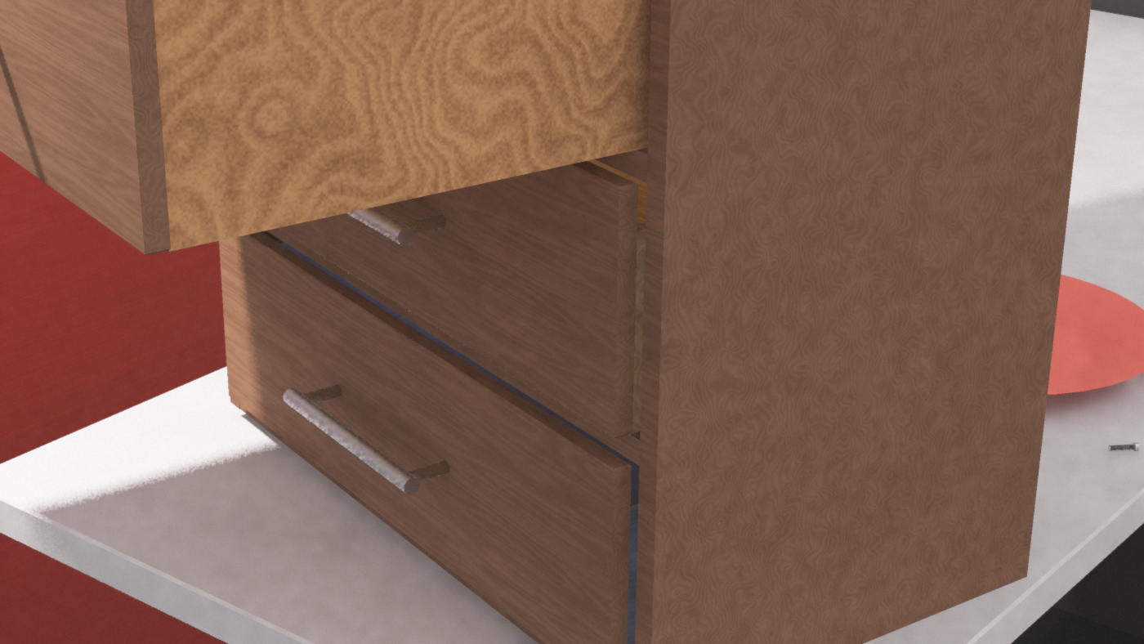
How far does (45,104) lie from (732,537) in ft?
1.419

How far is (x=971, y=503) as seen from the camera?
1226mm

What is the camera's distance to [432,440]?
1.234 meters

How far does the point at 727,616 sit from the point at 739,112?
0.292 metres

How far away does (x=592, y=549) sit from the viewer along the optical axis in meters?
1.109

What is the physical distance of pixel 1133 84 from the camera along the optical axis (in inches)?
90.22

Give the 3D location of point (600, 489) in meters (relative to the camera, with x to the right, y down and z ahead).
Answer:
(0.015, 0.089, 1.089)

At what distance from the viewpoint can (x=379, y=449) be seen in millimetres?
1295

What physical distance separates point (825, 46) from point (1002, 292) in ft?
0.736

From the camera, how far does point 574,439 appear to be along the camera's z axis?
43.60 inches

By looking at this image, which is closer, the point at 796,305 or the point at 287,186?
the point at 287,186

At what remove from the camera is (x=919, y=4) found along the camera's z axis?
3.481 feet

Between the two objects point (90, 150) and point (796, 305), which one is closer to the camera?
point (90, 150)

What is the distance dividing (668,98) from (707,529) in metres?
0.249

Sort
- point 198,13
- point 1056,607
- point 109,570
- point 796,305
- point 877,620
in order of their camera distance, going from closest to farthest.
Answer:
1. point 198,13
2. point 796,305
3. point 877,620
4. point 109,570
5. point 1056,607

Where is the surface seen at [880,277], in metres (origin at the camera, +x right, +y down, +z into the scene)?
(0.168, -0.024, 1.113)

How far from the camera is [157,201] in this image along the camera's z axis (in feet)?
2.841

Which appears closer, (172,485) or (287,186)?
(287,186)

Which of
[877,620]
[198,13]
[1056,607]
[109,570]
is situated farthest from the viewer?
[1056,607]

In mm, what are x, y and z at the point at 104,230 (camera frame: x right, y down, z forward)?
(-435, -85, 1901)

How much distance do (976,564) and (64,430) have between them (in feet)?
3.254

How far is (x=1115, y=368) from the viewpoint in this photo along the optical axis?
5.073ft

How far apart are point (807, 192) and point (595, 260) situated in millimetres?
117
